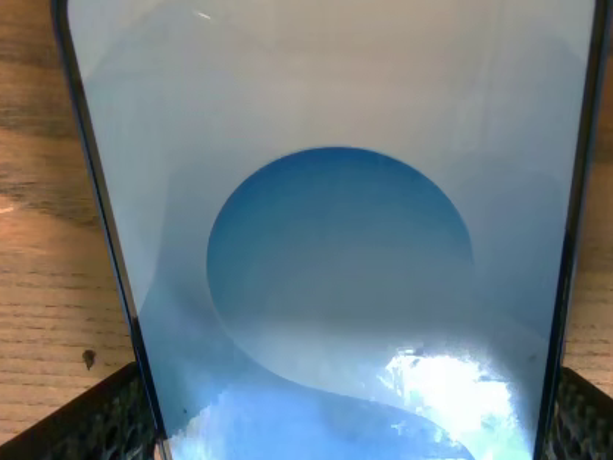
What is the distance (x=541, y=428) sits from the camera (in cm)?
8.4

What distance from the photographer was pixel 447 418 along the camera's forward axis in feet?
0.279

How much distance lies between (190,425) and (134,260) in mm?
34

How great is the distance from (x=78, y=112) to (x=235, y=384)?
0.052 meters

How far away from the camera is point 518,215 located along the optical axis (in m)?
0.071

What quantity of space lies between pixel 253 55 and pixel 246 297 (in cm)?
3.8

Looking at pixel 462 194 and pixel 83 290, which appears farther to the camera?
pixel 83 290

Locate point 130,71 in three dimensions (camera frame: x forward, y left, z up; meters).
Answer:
(0.070, 0.025, 0.022)

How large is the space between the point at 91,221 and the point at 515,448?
87mm

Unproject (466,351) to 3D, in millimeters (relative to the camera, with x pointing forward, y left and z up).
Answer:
(80, -28, -21)

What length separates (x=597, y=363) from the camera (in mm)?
90

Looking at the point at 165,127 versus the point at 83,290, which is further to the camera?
the point at 83,290

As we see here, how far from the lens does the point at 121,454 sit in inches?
3.30

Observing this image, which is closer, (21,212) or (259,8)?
(259,8)

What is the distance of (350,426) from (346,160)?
50mm

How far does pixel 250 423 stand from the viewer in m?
0.090

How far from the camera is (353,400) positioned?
8.6 centimetres

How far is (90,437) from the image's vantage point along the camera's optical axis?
2.90 inches

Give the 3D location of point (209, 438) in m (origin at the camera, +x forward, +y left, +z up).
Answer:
(0.092, 0.018, -0.039)

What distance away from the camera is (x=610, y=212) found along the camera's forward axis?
7.8 centimetres
